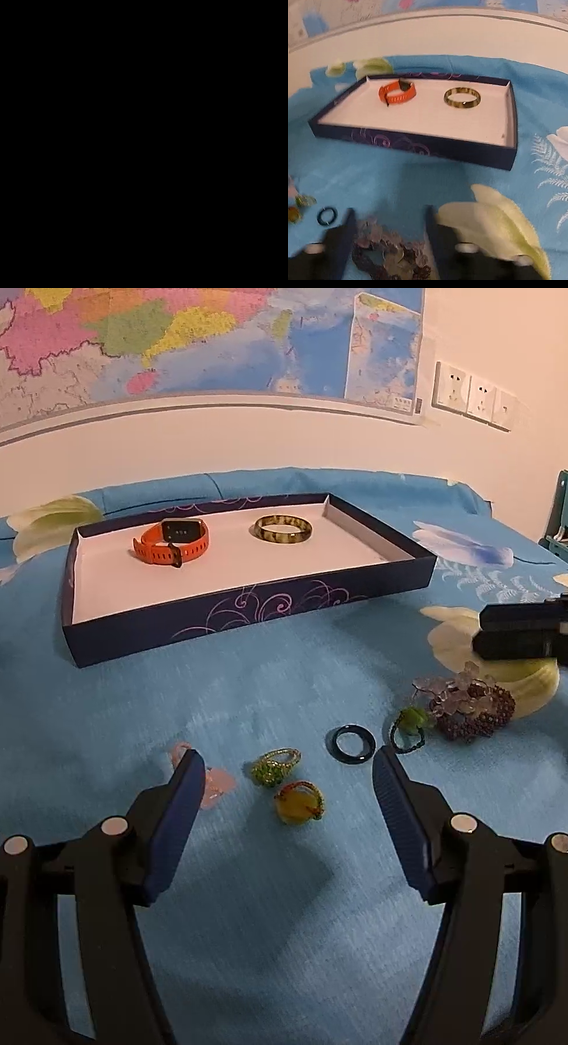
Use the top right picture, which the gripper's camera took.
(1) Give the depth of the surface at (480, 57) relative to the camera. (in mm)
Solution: 384
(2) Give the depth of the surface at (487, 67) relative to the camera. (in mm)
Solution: 377
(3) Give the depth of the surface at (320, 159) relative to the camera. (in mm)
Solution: 241
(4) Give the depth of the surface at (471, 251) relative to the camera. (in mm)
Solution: 75
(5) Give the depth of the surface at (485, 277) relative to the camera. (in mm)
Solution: 57
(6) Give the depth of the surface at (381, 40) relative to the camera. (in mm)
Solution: 439
